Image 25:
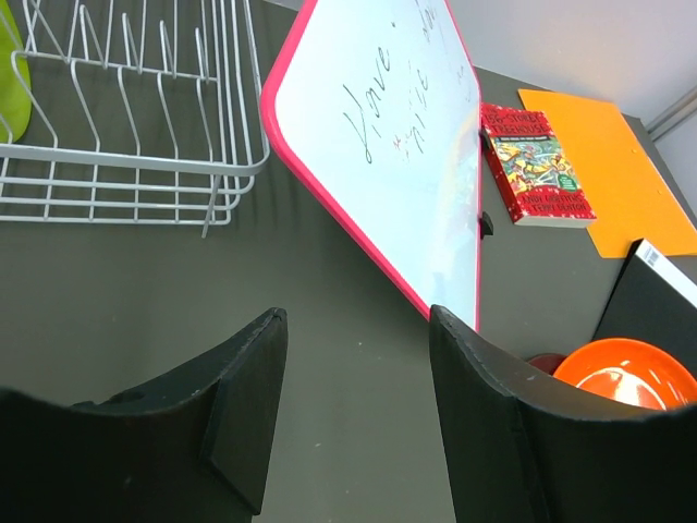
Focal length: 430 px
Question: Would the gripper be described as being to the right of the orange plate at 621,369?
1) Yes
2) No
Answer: 2) No

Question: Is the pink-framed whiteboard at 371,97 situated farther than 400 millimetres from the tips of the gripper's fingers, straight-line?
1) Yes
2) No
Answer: 2) No

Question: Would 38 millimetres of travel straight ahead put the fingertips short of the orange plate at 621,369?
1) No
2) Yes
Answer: 2) Yes

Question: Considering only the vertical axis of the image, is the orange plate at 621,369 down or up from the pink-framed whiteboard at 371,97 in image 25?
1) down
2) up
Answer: 1) down

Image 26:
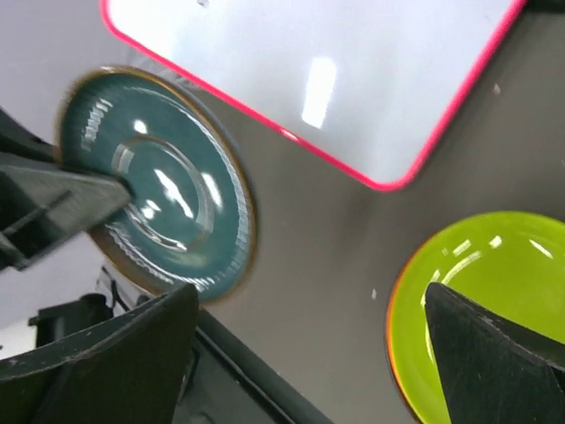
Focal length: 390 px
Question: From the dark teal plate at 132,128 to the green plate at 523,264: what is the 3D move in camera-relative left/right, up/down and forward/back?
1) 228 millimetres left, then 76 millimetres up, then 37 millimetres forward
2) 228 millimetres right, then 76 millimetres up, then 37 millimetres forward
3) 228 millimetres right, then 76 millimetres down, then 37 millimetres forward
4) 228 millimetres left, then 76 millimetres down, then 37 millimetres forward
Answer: 3) 228 millimetres right, then 76 millimetres down, then 37 millimetres forward

